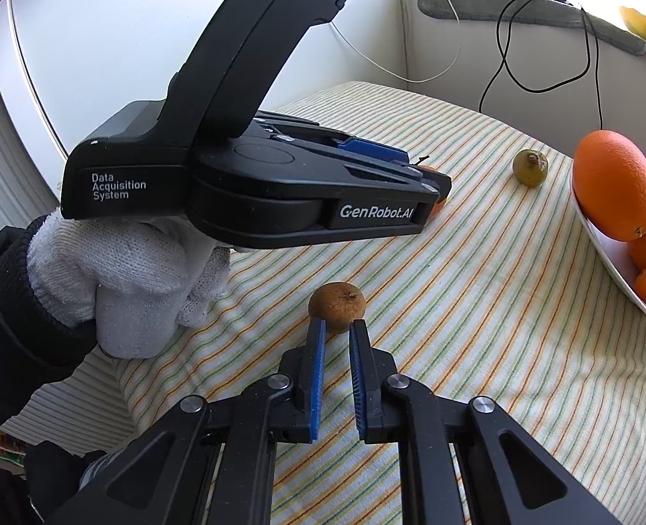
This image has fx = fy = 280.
**Estimate the camera's range to pixel (515,443). I need it in mm. No need to be exact. Tell me briefly.**
The camera is 50 mm from pixel (515,443).

**So how far away from us is pixel (375,244) in this picture? I need it in mm. No need to be exact. Tell me briefly.**
The camera is 172 mm from pixel (375,244).

**Answer this for the image: pixel (389,307) closer to the camera than pixel (326,56)? Write 1 for yes and 0 for no.**
1

**Distance to pixel (459,41) exceeds distance to pixel (496,292) by how much? I need it in mm. No need to be exact. Tell me briefly.**
About 200 mm further away.

**Estimate the true distance between pixel (375,244) and pixel (459,41). I need it in mm. No need to be exact. Tell me briefly.**
Roughly 464 mm in a straight line.

